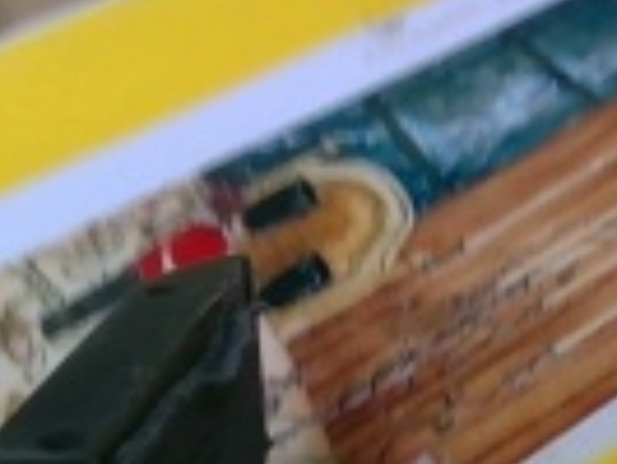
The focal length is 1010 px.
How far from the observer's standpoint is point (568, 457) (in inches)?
4.38

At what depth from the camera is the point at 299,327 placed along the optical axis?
13.4 centimetres

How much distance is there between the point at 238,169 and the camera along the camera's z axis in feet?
0.506

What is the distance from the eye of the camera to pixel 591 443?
0.111 m

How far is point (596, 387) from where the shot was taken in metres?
0.116
